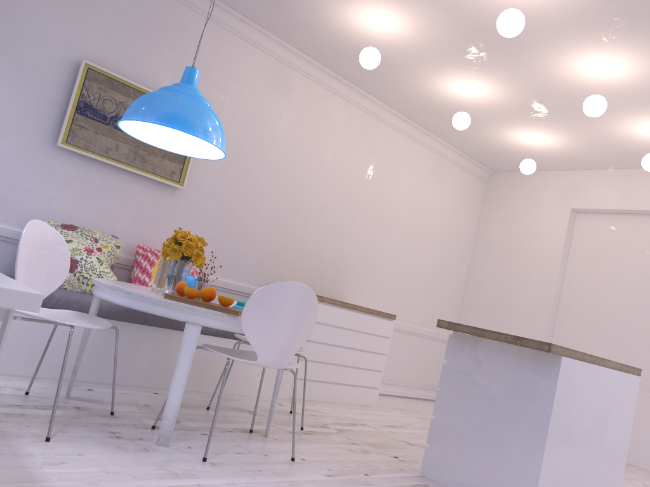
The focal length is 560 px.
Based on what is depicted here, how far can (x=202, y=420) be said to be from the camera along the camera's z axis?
3.10m

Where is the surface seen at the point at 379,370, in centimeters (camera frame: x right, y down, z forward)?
(50, 115, 511)

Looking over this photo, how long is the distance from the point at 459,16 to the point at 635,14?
109 cm

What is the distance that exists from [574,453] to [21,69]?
4001 mm

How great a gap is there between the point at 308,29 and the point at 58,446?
363cm

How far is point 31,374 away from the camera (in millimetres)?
3158

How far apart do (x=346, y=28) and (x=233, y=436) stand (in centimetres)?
317

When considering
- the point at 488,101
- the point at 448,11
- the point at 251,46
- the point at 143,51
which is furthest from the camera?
the point at 488,101

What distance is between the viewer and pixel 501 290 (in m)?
6.69

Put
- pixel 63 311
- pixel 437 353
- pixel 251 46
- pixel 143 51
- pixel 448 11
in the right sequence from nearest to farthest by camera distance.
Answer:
pixel 63 311 < pixel 448 11 < pixel 143 51 < pixel 251 46 < pixel 437 353

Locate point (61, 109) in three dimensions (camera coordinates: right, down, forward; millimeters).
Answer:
(-1801, -919, 3854)

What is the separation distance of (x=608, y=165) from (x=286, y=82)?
3554 mm

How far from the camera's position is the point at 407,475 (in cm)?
297

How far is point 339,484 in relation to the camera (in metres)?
2.55

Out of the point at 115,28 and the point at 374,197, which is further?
the point at 374,197

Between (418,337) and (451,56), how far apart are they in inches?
130

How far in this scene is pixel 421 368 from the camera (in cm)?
662

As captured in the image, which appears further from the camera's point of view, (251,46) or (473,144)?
(473,144)

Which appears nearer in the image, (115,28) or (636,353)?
(115,28)

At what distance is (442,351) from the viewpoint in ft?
22.5

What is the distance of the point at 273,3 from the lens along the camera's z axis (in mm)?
4332

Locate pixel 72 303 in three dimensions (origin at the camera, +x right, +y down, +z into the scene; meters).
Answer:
(-1.45, 0.35, 3.24)

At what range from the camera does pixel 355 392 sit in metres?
4.93
